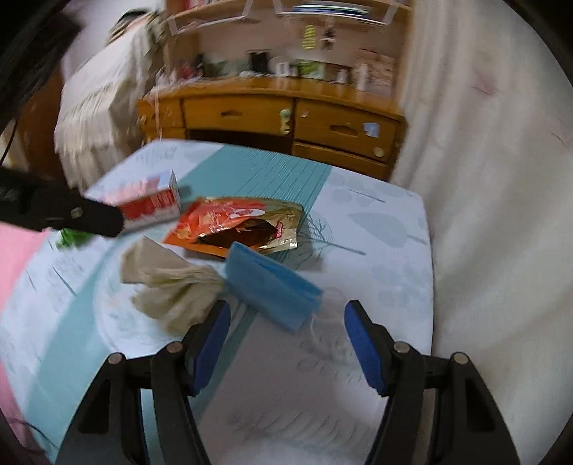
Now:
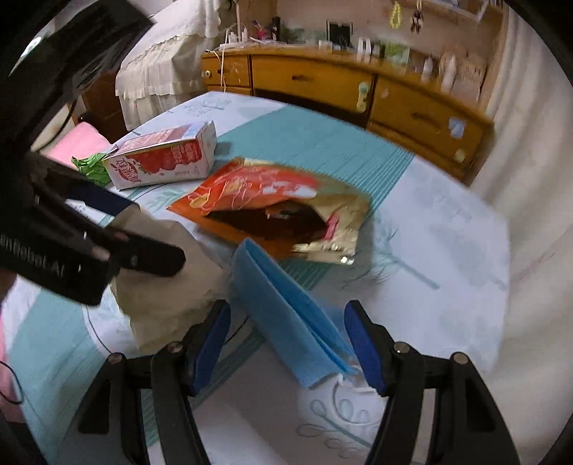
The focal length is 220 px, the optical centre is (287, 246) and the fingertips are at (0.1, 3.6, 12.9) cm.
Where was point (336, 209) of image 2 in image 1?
[279, 218]
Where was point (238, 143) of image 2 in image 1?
[194, 185]
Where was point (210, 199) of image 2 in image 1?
[191, 230]
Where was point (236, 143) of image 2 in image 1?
[193, 186]
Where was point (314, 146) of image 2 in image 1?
[253, 177]
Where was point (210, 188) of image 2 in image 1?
[187, 223]
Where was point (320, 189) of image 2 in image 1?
[266, 208]
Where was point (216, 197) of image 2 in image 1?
[196, 228]
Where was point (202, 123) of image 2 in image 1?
[169, 173]
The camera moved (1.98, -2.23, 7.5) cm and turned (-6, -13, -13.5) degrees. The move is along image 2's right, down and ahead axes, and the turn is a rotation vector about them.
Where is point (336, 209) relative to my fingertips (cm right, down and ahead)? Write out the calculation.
Match in image 1: (279, 218)
Lens distortion: too large to triangulate
Depth ≈ 14.9 cm
Right of the camera = (x - centre x) * depth / focal length = (336 - 287) * 14.9 / 220 = 3.3 cm
Down from the camera = (y - centre y) * depth / focal length = (209 - 246) * 14.9 / 220 = -2.5 cm
Offset = (right, down, depth) - fingertips = (3.3, -2.5, 14.9) - (0.1, 3.6, 12.9) = (3.2, -6.1, 2.0) cm
Between the fingers? no
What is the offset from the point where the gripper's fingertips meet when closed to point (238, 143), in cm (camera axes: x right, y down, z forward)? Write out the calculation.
Match in image 1: (194, 185)
Lens distortion: too large to triangulate
Depth ≈ 25.5 cm
Right of the camera ≈ -6.3 cm
Down from the camera ≈ -13.1 cm
Offset = (right, down, depth) - fingertips = (-6.3, -13.1, 25.5) - (0.1, 3.6, 12.9) = (-6.4, -16.7, 12.6) cm
Between the fingers? no
